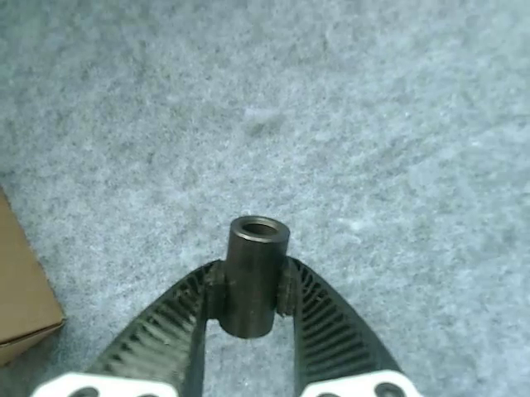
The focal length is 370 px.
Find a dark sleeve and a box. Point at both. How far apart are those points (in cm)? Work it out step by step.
Dark sleeve: at (254, 247), depth ≈ 10.5 cm
Box: at (21, 298), depth ≈ 15.7 cm
Difference across the image ≈ 10.4 cm
Depth difference = 15.7 - 10.5 = 5.2 cm
Total distance = √(difference across the image² + depth difference²) = √(10.4² + 5.2²) = 11.6 cm
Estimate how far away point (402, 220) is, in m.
0.144
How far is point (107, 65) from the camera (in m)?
0.176
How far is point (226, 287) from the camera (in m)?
0.112
